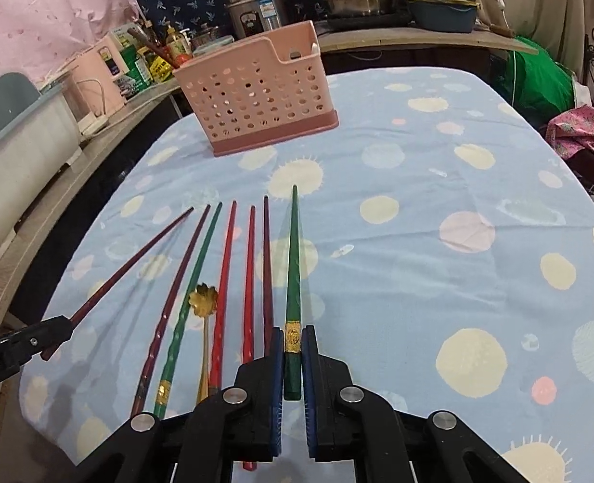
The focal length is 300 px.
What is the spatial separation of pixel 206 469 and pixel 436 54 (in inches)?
39.58

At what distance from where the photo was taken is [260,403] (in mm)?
72

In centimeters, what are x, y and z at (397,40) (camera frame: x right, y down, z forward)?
(26.4, -53.4, 62.4)

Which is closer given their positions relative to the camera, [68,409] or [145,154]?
[68,409]

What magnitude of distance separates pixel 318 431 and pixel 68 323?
0.204m

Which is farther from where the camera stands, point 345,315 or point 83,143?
point 83,143

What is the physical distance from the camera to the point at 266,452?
0.058 metres

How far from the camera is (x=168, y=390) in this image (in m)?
0.191

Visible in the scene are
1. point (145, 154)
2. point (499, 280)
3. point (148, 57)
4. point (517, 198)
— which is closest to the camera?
point (499, 280)

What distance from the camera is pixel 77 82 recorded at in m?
0.587

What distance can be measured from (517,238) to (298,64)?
0.299m

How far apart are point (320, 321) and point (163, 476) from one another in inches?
6.24

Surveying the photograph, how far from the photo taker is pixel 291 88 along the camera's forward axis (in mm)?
340

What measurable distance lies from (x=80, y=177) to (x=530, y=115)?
4.260 feet

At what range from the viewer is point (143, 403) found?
0.187 metres

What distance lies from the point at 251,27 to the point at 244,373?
3.692ft

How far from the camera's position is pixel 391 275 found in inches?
8.26

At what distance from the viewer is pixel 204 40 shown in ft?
3.321

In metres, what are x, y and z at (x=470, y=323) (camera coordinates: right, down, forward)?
(0.114, 0.052, 0.167)

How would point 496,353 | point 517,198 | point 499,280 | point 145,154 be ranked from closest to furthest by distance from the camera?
point 496,353 → point 499,280 → point 517,198 → point 145,154

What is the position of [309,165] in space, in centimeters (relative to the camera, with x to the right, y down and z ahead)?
(1.4, -8.6, 32.9)

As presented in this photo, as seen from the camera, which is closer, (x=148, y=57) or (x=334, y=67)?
(x=334, y=67)

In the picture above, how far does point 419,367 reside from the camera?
0.160 metres
